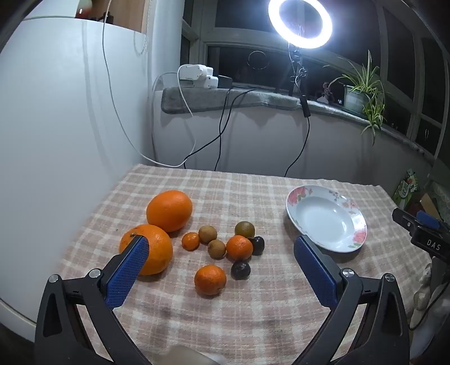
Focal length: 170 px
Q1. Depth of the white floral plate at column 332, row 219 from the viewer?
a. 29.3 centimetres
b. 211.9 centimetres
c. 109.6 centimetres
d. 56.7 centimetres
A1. a. 29.3 centimetres

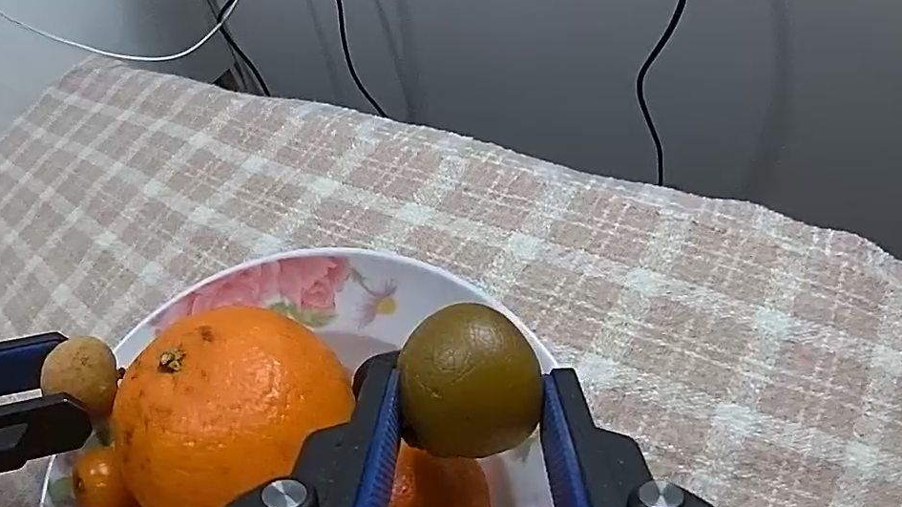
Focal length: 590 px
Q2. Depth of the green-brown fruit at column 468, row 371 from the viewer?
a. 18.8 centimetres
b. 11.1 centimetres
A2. b. 11.1 centimetres

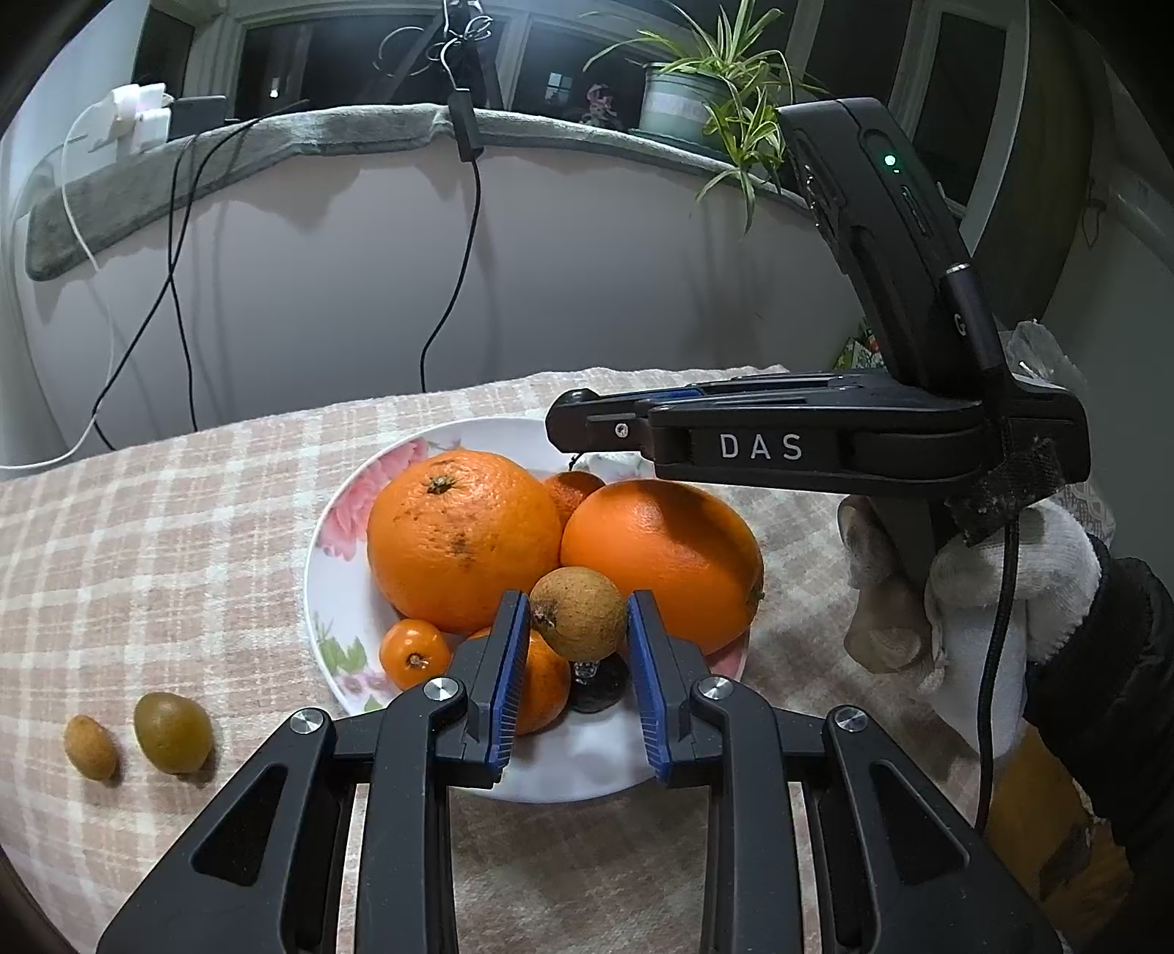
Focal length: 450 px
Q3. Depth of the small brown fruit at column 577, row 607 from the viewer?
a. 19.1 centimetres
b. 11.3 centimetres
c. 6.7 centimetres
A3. b. 11.3 centimetres

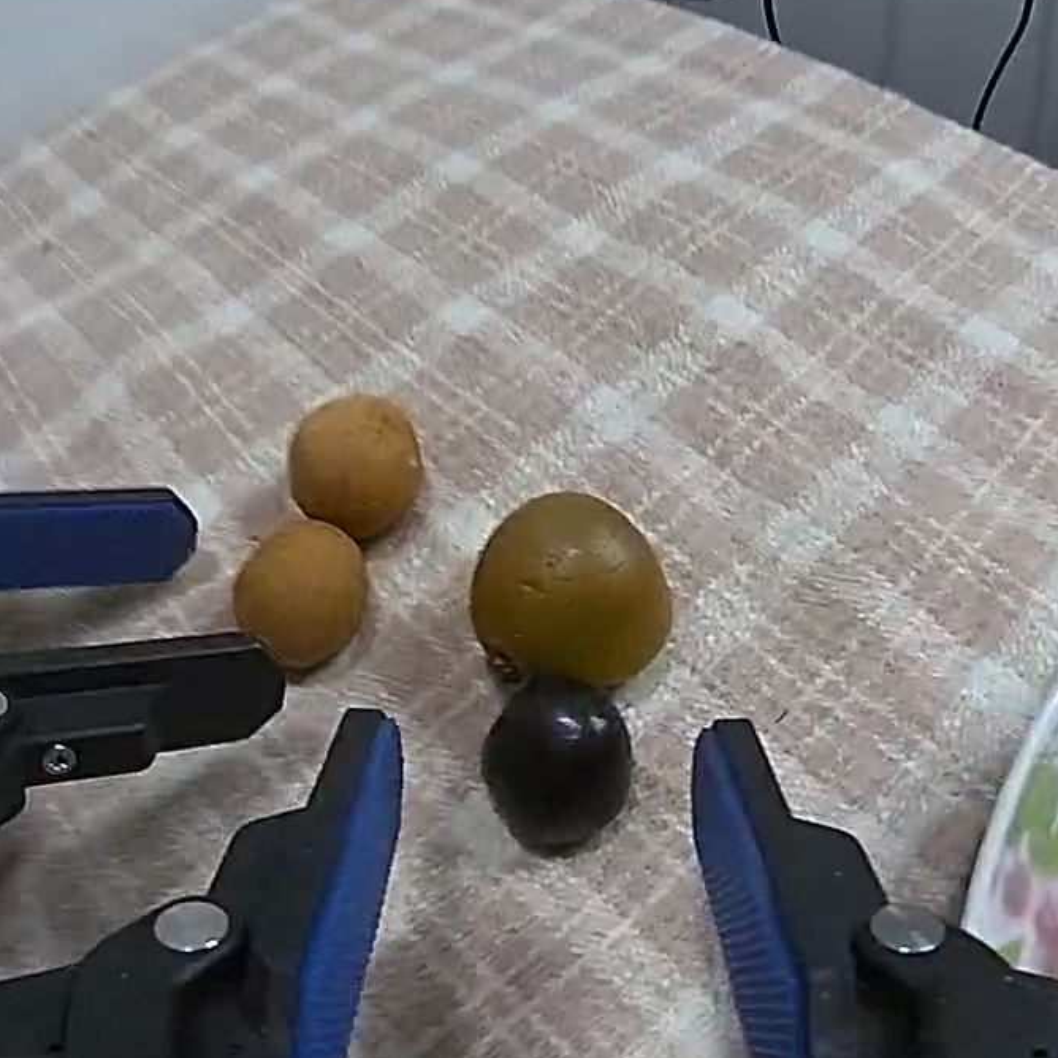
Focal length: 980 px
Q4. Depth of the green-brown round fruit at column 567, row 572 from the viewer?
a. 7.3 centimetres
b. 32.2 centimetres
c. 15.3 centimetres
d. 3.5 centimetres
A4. c. 15.3 centimetres

